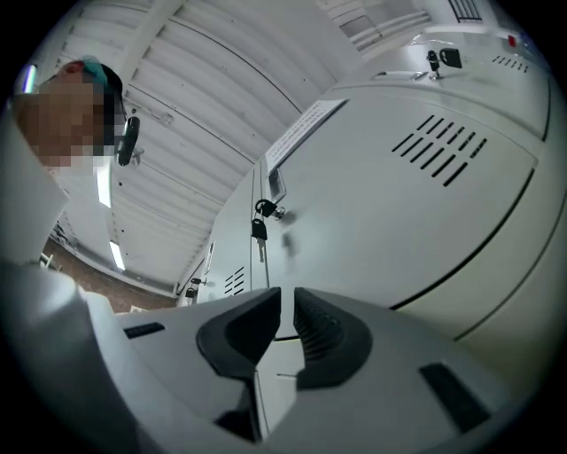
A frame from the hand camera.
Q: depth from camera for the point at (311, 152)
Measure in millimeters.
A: Somewhere near 186 millimeters.
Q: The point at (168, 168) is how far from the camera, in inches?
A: 48.2 inches or so.
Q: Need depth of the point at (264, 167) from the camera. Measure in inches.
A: 12.7 inches, roughly.
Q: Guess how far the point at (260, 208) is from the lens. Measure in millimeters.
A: It's roughly 164 millimeters from the lens.
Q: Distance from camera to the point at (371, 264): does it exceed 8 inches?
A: no
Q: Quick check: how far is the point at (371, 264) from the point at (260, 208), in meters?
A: About 0.132 meters, straight-line.
